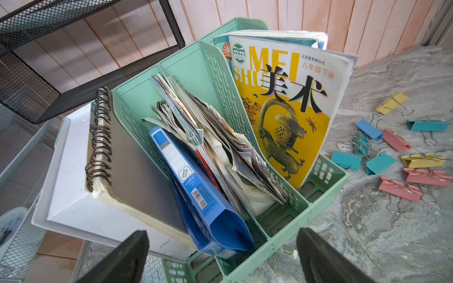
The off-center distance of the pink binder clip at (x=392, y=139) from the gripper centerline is 14.2 in right.
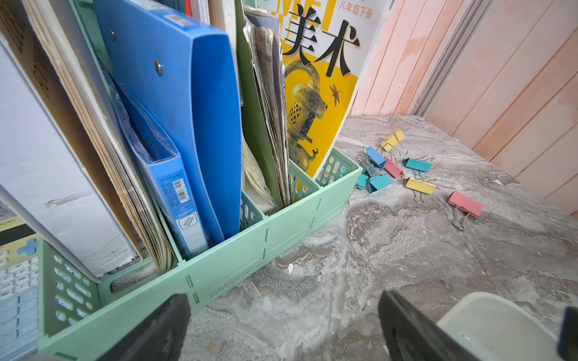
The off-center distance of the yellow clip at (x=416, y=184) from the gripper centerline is 10.3 in right.
